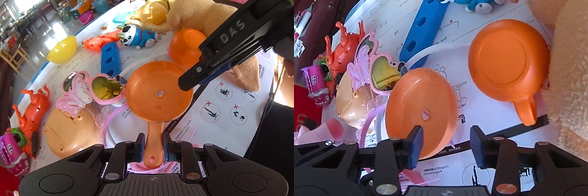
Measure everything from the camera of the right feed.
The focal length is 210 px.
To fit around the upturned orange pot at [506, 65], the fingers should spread 7 cm.
